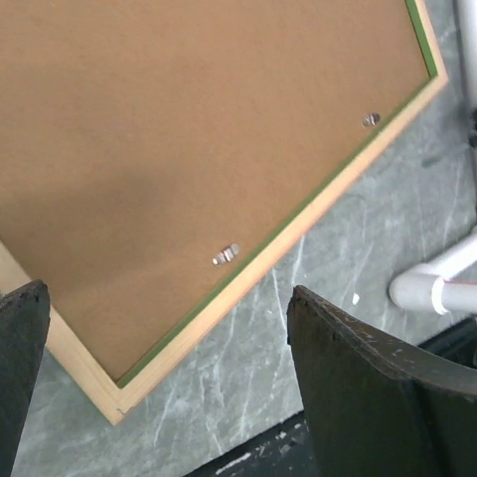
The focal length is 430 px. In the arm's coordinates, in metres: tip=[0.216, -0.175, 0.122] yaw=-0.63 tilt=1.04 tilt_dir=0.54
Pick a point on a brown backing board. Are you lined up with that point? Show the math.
Brown backing board: pixel (189, 128)
Where the gripper would land if lowered straight down: (73, 277)
Error right in the image ≈ 0.070 m
Error up in the image ≈ 0.093 m
Image right, in the arm's axes = (cos(yaw), sin(yaw)) = (cos(-0.63), sin(-0.63)) = (0.808, -0.589)
Image up, in the arm's axes = (-sin(yaw), cos(yaw)) = (0.589, 0.808)
Move = error right * image right + error up * image up = 0.070 * (0.808, -0.589) + 0.093 * (0.589, 0.808) = (0.111, 0.034) m
Goal = tip + move = (0.216, -0.175) + (0.111, 0.034) = (0.327, -0.141) m
Length of the move = sqrt(0.111^2 + 0.034^2) = 0.116 m
Lined up (within 0.02 m)? 0.116 >= 0.02, so no
